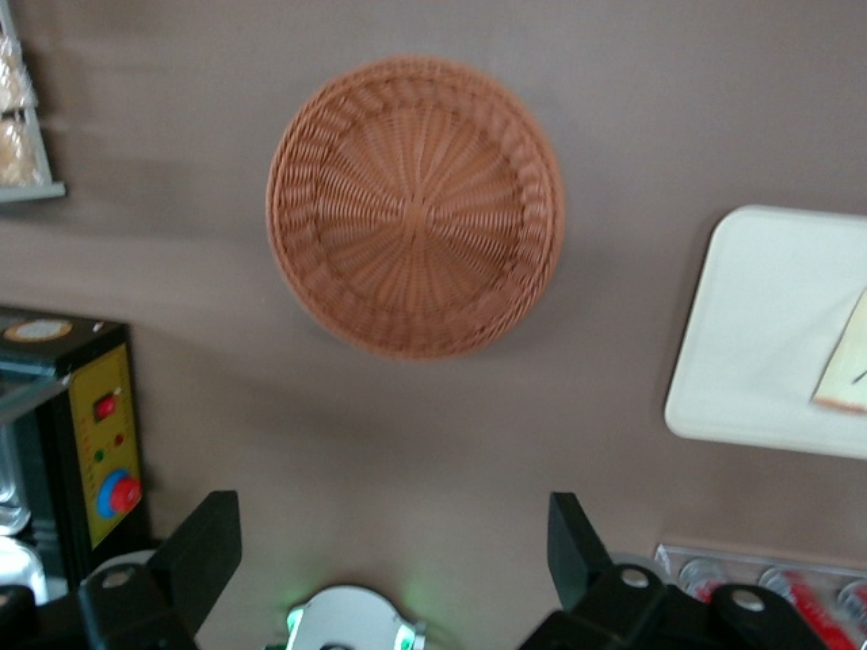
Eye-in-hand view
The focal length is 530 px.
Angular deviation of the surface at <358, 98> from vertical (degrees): 35
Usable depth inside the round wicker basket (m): 0.047
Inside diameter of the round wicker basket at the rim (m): 0.276
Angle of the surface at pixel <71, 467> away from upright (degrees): 20
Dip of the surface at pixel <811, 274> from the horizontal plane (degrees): 0
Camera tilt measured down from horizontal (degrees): 70
